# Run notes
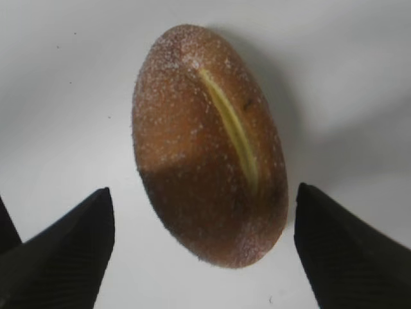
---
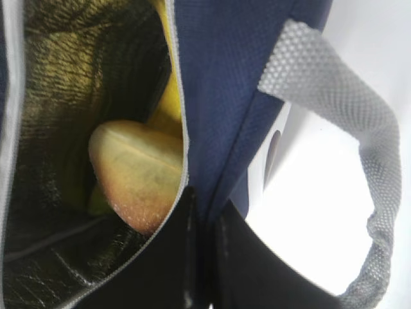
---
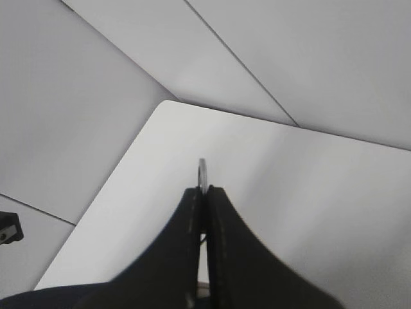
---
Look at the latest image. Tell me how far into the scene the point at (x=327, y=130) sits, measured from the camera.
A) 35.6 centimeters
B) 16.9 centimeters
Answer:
A) 35.6 centimeters
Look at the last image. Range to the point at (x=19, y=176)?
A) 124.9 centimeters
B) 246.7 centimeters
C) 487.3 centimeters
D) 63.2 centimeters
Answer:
D) 63.2 centimeters
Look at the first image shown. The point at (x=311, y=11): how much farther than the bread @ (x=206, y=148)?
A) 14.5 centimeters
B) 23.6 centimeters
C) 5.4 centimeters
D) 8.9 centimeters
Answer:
C) 5.4 centimeters
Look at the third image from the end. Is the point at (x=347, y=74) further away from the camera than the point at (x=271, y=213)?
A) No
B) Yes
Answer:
B) Yes
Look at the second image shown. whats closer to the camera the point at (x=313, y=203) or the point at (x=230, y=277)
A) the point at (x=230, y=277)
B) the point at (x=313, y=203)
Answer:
A) the point at (x=230, y=277)
